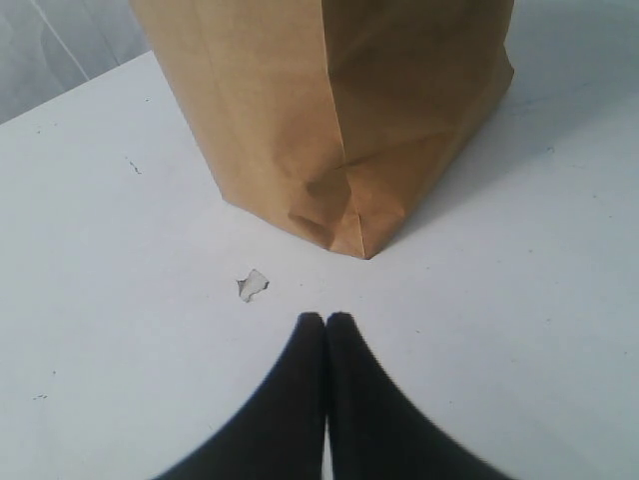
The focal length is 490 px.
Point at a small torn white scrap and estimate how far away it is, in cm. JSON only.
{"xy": [256, 282], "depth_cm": 32.2}
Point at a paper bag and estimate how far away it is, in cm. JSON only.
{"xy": [329, 110], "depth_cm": 22.8}
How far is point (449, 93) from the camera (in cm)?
30.7
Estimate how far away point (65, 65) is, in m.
0.709
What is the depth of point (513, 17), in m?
0.476
